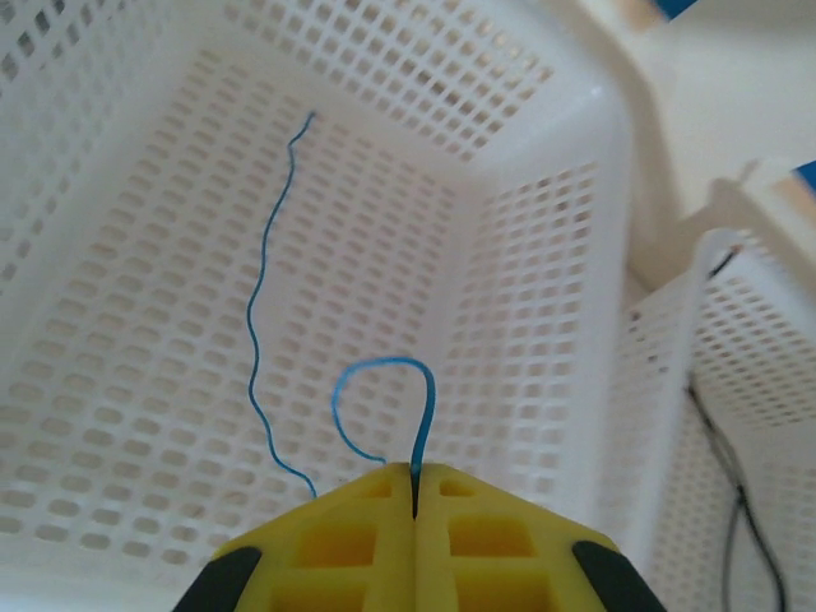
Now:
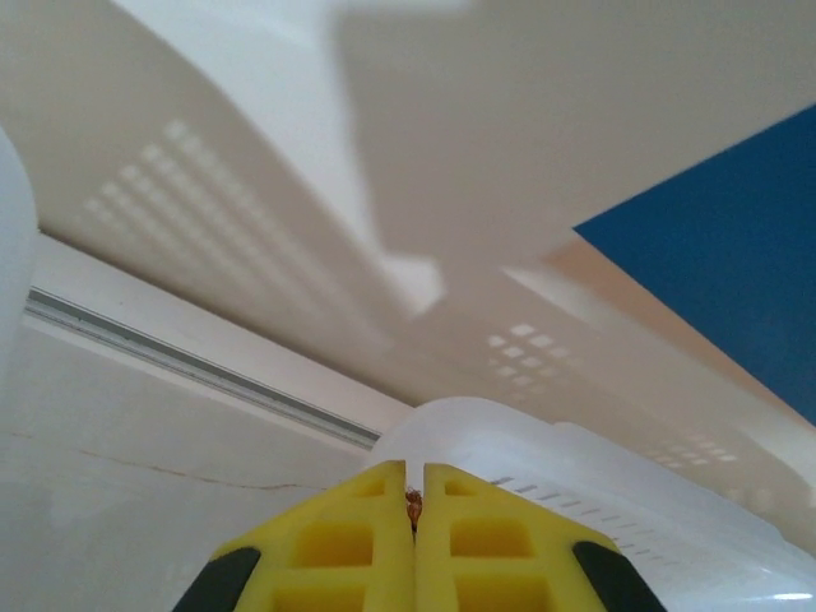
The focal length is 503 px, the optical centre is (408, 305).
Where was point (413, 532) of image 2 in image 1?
on the gripper
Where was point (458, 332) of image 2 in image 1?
[702, 230]
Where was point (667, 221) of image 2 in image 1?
out of view
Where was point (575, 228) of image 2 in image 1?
[794, 169]
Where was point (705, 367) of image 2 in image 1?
out of view
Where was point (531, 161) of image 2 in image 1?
[782, 134]
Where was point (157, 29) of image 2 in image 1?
[639, 68]
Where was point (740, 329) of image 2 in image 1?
out of view
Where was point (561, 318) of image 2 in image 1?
[769, 223]
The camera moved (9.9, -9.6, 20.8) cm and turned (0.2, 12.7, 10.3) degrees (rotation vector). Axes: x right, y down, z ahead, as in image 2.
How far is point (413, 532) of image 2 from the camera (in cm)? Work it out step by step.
Match in image 1: it moves with the camera, so can't triangulate
Depth by eye ~ 6.9 cm
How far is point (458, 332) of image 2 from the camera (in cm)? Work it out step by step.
Match in image 1: (702, 230)
Lens distortion: small
Without the rotation = (702, 230) rotated by (-0.2, -12.7, -10.3) degrees = (552, 201)
Parallax in y = 201 - 332 = -131 px
Pixels from centre = 201 - 305 = -104 px
Depth = (focal length * move down - pixels from centre * move ahead) / parallax = (503 * (-9.6) - (-104) * 20.8) / (-131) = (-4828.8 - (-2163.2)) / (-131) = -2665.6 / (-131) = 20.3 cm
